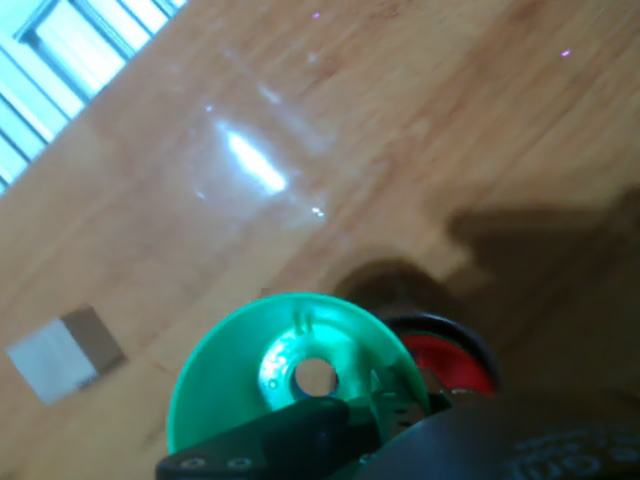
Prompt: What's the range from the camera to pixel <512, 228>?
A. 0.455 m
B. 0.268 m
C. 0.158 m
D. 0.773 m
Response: A

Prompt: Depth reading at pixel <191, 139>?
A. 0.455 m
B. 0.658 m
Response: A

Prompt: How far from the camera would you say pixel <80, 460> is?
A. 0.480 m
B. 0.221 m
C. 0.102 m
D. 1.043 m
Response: A

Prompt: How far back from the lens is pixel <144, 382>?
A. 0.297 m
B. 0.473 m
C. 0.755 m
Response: B

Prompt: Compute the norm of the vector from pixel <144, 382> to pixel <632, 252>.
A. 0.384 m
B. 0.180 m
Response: A

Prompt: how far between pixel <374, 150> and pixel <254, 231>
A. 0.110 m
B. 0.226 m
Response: A

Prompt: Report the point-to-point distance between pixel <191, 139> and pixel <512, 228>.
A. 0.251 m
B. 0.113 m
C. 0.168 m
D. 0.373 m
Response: A

